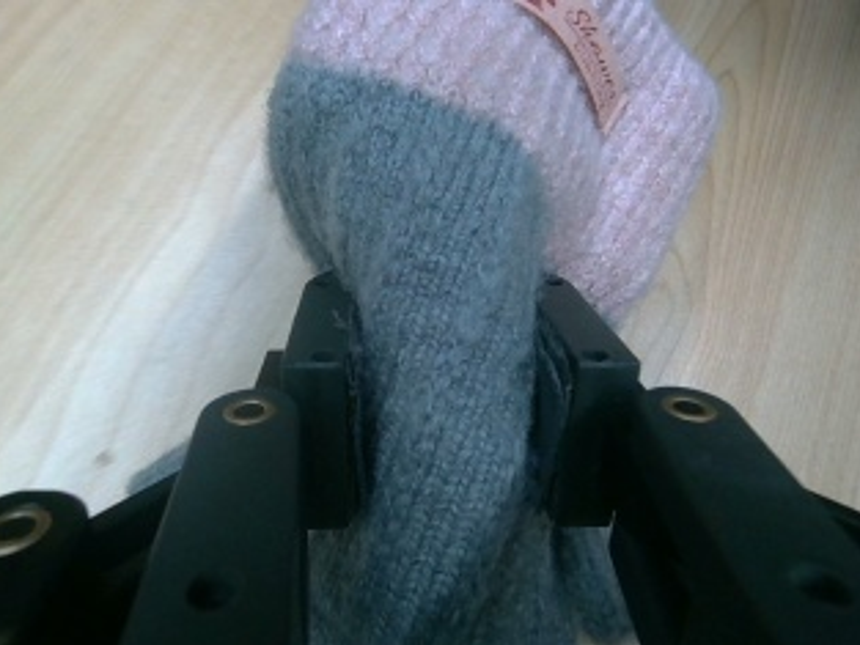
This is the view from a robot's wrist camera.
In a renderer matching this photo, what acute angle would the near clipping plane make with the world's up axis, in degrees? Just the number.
69
